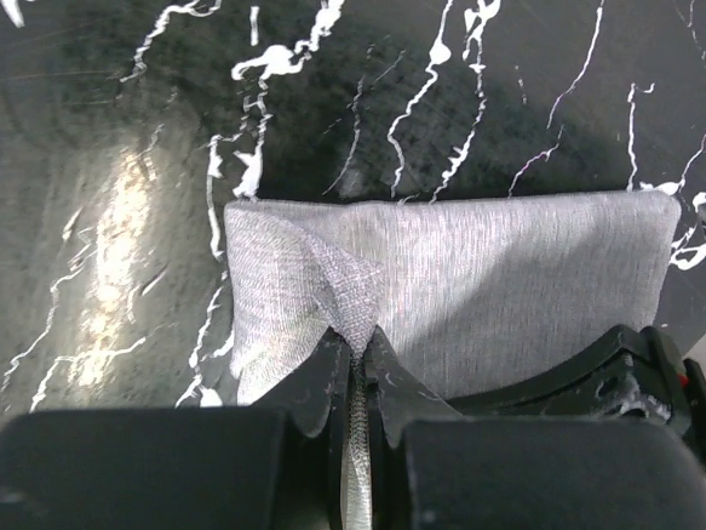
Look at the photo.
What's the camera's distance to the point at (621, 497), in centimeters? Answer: 3.0
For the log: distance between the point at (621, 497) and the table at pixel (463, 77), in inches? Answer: 6.5
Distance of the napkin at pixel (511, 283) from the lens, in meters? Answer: 0.191
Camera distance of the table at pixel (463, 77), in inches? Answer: 6.7
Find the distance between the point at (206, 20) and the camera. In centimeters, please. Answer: 15.2
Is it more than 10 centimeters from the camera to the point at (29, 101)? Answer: yep
